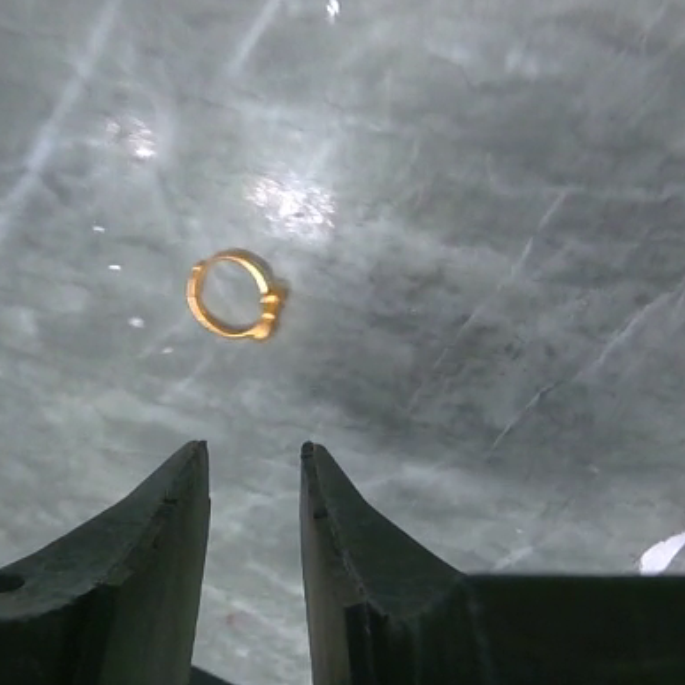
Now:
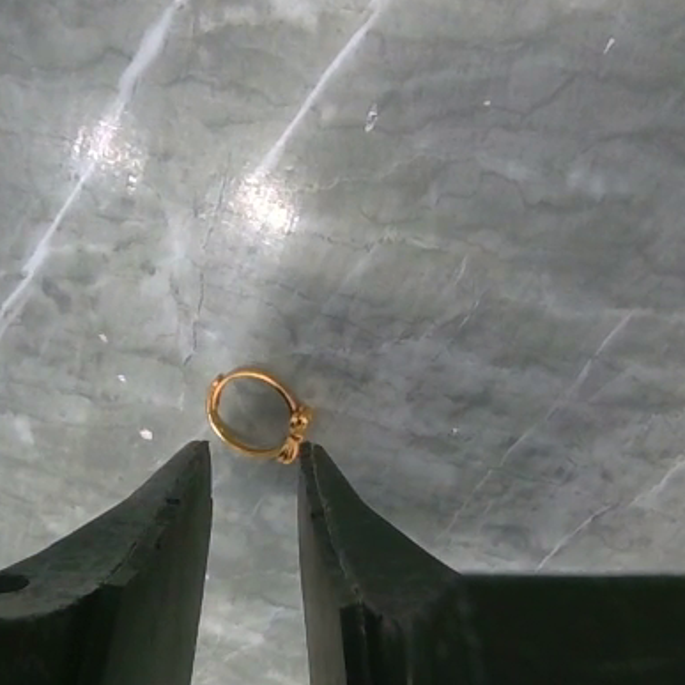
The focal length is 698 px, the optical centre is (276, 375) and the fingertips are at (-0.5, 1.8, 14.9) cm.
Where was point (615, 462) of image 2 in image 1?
[558, 338]
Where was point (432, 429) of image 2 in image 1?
[392, 309]
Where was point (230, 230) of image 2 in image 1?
[210, 121]
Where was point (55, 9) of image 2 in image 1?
out of view
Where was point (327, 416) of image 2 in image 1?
[297, 298]
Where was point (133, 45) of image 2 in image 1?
out of view
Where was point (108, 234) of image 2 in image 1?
[104, 128]
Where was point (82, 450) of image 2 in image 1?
[79, 340]
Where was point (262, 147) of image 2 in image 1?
[237, 41]
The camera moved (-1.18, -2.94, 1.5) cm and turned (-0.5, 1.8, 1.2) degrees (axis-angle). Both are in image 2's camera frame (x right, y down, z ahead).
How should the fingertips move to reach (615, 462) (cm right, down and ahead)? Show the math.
Same point in image 1: (558, 338)
Lens distortion: small
With the camera's turn undone = (558, 338) rotated by (0.5, -1.8, -1.2) degrees = (532, 327)
Shift in y = 327 - 462 = -135 px
Pixels from centre = 327 - 375 = -48 px
Depth = (focal length * move down - pixels from centre * move ahead) / shift = (698 * (-2.94) - (-48) * 1.5) / (-135) = (-2052.12 - (-72)) / (-135) = -1980.12 / (-135) = 14.7 cm
Right of the camera = (x - centre x) * depth / focal length = (615 - 276) * 14.7 / 698 = 7.1 cm
Down from the camera = (y - centre y) * depth / focal length = (462 - 375) * 14.7 / 698 = 1.8 cm
Offset = (right, down, depth) - fingertips = (7.1, 1.8, 14.7) - (-0.5, 1.8, 14.9) = (7.6, 0.0, -0.2) cm
Between the fingers? no
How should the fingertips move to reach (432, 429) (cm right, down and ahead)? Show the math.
Same point in image 1: (392, 309)
Lens distortion: small
With the camera's turn undone = (392, 309) rotated by (0.5, -1.8, -1.2) degrees = (368, 301)
Shift in y = 301 - 429 = -128 px
Pixels from centre = 301 - 375 = -74 px
Depth = (focal length * move down - pixels from centre * move ahead) / shift = (698 * (-2.94) - (-74) * 1.5) / (-128) = (-2052.12 - (-111)) / (-128) = -1941.12 / (-128) = 15.2 cm
Right of the camera = (x - centre x) * depth / focal length = (432 - 276) * 15.2 / 698 = 3.4 cm
Down from the camera = (y - centre y) * depth / focal length = (429 - 375) * 15.2 / 698 = 1.2 cm
Offset = (right, down, depth) - fingertips = (3.4, 1.2, 15.2) - (-0.5, 1.8, 14.9) = (3.9, -0.6, 0.3) cm
Between the fingers? maybe
